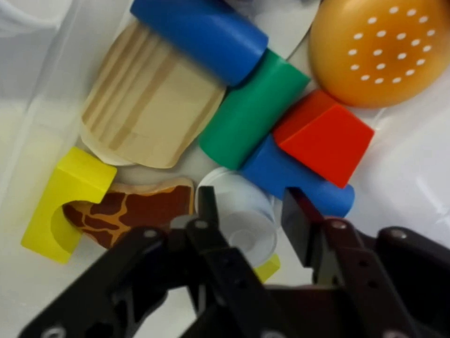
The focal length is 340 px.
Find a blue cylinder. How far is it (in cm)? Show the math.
Location: (272, 169)
Edge pixels: (253, 153), (347, 213)
Apparent size = sqrt((347 - 253)^2 + (213 - 153)^2) = 112 px
True size ≈ 6.1 cm
Distance from the camera = focal length * true size / apparent size = 340 * 6.1 / 112 = 18.5 cm
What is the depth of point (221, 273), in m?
0.092
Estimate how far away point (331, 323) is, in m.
0.084
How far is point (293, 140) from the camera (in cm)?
16.3
